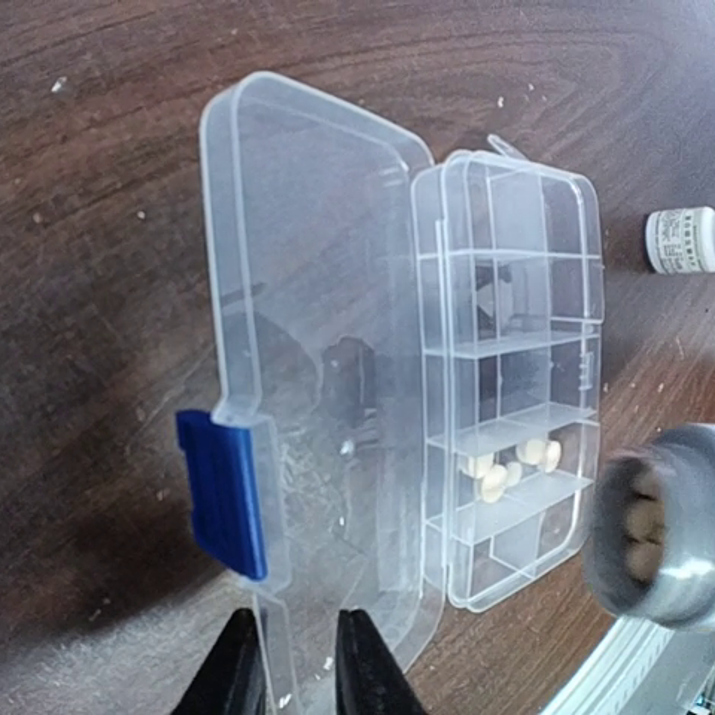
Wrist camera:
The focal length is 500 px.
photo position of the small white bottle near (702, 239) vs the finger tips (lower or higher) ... higher
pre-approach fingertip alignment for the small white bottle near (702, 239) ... 17.1 centimetres to the right; 7.2 centimetres up
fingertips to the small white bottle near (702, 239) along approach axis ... 10.8 centimetres
